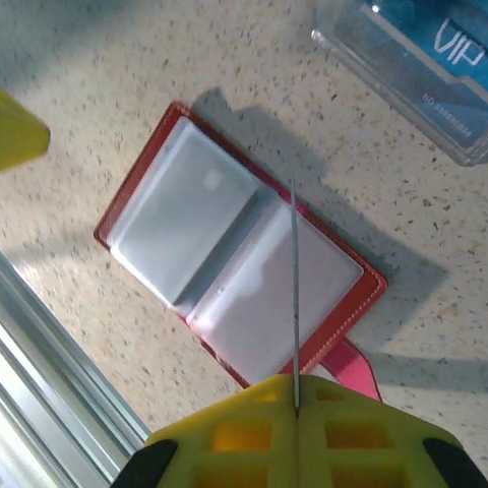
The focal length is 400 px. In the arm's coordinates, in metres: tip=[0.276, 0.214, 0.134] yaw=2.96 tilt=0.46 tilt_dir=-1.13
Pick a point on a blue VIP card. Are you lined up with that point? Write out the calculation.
Blue VIP card: at (475, 46)
Spot straight below the gripper: (360, 296)
Offset right in the image ≈ 0.048 m
Offset up in the image ≈ 0.106 m
Image right, in the arm's axes = (cos(yaw), sin(yaw)) = (cos(2.96), sin(2.96)) = (-0.984, 0.181)
Image up, in the arm's axes = (-sin(yaw), cos(yaw)) = (-0.181, -0.984)
Move = offset right × image right + offset up × image up = 0.048 × (-0.984, 0.181) + 0.106 × (-0.181, -0.984) = (-0.066, -0.096) m
Goal = tip + move = (0.276, 0.214) + (-0.066, -0.096) = (0.210, 0.118) m
Length of the move = √((-0.066)² + (-0.096)²) = 0.116 m
Lined up (within 0.02 m)? 0.116 ≥ 0.02, so no
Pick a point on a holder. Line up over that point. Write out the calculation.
Holder: at (231, 254)
Spot straight below the gripper: (360, 296)
Offset right in the image ≈ -0.072 m
Offset up in the image ≈ 0.020 m
Image right, in the arm's axes = (cos(yaw), sin(yaw)) = (cos(2.96), sin(2.96)) = (-0.984, 0.181)
Image up, in the arm's axes = (-sin(yaw), cos(yaw)) = (-0.181, -0.984)
Move = offset right × image right + offset up × image up = -0.072 × (-0.984, 0.181) + 0.020 × (-0.181, -0.984) = (0.067, -0.033) m
Goal = tip + move = (0.276, 0.214) + (0.067, -0.033) = (0.343, 0.181) m
Length of the move = √(0.067² + (-0.033)²) = 0.075 m
Lined up before the move (within 0.02 m)? 0.075 ≥ 0.02, so no
